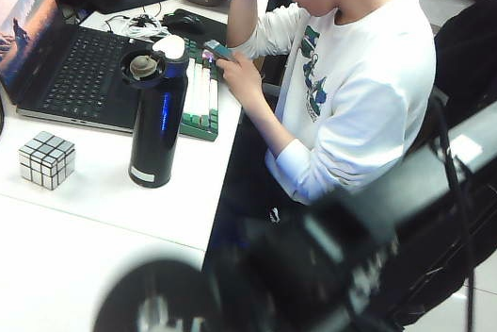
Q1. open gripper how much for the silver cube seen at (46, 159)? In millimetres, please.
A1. 89

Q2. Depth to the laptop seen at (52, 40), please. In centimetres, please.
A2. 97.4

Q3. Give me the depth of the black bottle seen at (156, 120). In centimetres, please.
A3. 65.0

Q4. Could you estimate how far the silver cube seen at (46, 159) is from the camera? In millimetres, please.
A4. 641

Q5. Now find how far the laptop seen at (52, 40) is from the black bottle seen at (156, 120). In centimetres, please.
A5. 48.2

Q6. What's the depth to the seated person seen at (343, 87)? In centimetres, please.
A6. 84.3

